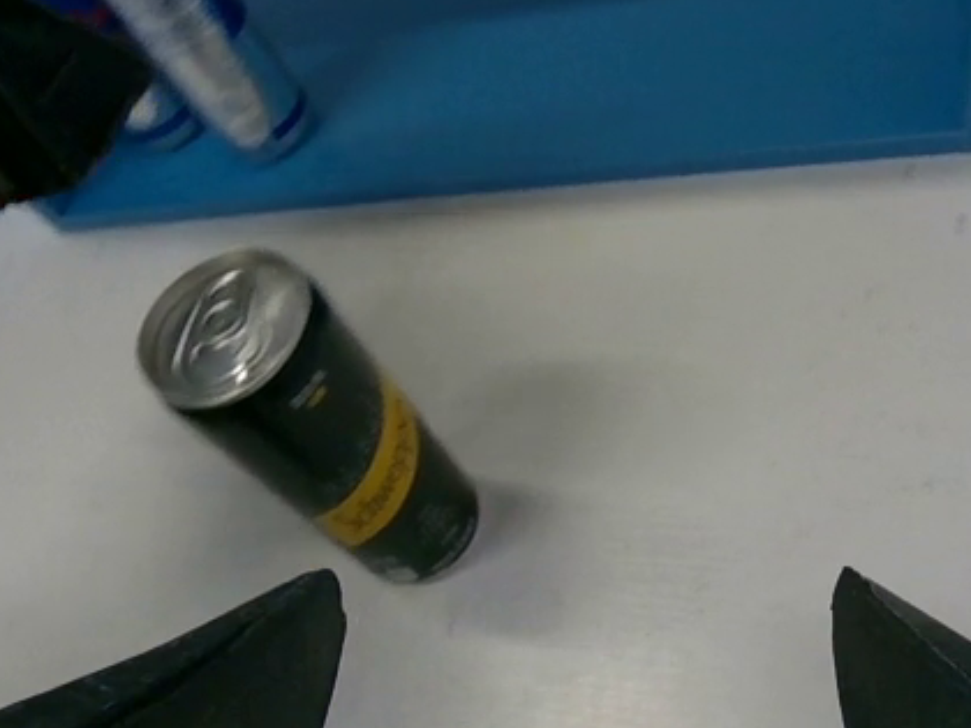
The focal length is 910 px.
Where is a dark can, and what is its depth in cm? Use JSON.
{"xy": [250, 352], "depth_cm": 24.9}
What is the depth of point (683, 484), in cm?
36.1
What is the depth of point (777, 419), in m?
0.363
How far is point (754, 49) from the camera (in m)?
0.436
